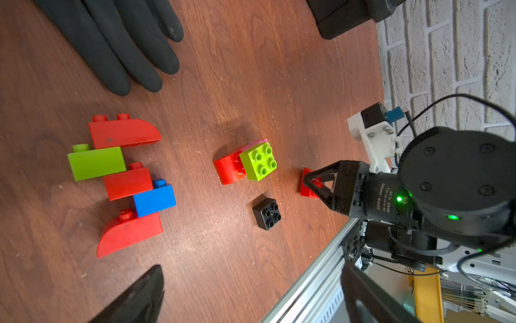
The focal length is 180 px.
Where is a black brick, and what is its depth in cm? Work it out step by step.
Pixel: (267, 213)
Opposite edges: (255, 218), (278, 209)
Size in pixels = √((278 - 255)² + (218 - 209)²) = 25 px
Physical size ≈ 3.6 cm
Distance = focal length · physical size / size in pixels = 180 · 3.6 / 25 = 25.9 cm
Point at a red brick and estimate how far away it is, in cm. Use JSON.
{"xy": [307, 193], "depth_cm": 32.6}
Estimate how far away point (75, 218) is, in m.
0.154
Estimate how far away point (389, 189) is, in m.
0.213
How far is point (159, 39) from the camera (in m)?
0.174
